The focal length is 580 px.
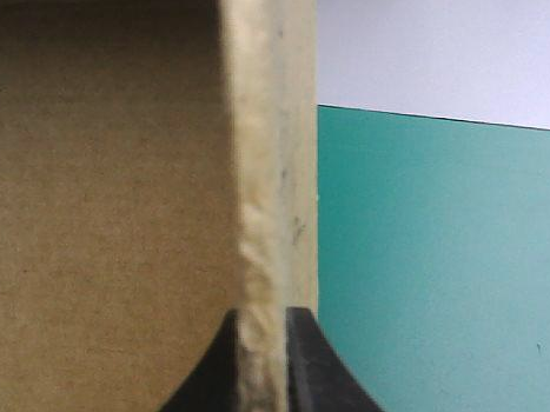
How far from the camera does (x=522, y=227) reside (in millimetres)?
508

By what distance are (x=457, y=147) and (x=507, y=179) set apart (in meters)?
0.06

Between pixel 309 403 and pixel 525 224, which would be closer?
pixel 309 403

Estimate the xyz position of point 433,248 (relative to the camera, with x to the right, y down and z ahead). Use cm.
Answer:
(14.1, 3.8, 52.2)

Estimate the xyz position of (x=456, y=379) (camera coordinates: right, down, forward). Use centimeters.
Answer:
(14.0, 13.4, 45.8)

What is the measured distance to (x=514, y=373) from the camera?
44.8 cm

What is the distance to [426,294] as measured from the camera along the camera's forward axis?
1.645 feet

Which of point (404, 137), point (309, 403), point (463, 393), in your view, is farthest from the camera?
point (404, 137)

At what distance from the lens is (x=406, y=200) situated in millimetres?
556

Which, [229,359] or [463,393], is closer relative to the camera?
[229,359]

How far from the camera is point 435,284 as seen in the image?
0.50 metres

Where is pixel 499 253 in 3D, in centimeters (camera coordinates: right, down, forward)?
(19.1, 4.0, 50.2)

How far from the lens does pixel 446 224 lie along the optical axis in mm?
531

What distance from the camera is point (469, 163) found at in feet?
1.83

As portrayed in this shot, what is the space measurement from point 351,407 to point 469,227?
18.44 inches

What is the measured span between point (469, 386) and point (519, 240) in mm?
133

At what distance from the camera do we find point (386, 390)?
0.47 meters

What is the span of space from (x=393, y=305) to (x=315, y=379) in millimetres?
430

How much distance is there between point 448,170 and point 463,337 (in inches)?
6.53

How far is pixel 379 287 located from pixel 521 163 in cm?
17.6

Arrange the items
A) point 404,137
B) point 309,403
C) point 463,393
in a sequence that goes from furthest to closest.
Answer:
point 404,137
point 463,393
point 309,403

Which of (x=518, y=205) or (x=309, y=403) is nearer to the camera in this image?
(x=309, y=403)

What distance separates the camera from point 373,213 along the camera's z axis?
0.56 meters
